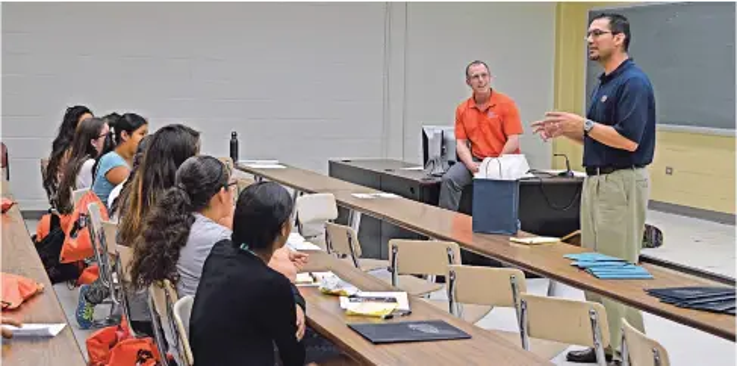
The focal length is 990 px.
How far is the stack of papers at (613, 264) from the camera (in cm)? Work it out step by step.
Edges: (564, 255), (652, 278)
Real size ≈ 31.5 cm
Apparent size = sqrt((652 - 564)^2 + (278 - 255)^2) = 91 px
Distance = focal length * real size / apparent size = 990 * 31.5 / 91 = 342.7 cm
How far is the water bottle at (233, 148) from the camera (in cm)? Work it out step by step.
Edges: (234, 130), (234, 162)
Real size ≈ 27.1 cm
Apparent size = 162 - 130 = 32 px
Distance = focal length * real size / apparent size = 990 * 27.1 / 32 = 838.4 cm
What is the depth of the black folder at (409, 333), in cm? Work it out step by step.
Edges: (348, 325), (470, 337)
Real size ≈ 33.9 cm
Apparent size = sqrt((470 - 348)^2 + (337 - 325)^2) = 123 px
Distance = focal length * real size / apparent size = 990 * 33.9 / 123 = 272.9 cm
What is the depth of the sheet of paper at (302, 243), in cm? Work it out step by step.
Edges: (291, 232), (319, 250)
Real size ≈ 13.7 cm
Apparent size = sqrt((319 - 291)^2 + (250 - 232)^2) = 33 px
Distance = focal length * real size / apparent size = 990 * 13.7 / 33 = 411.0 cm
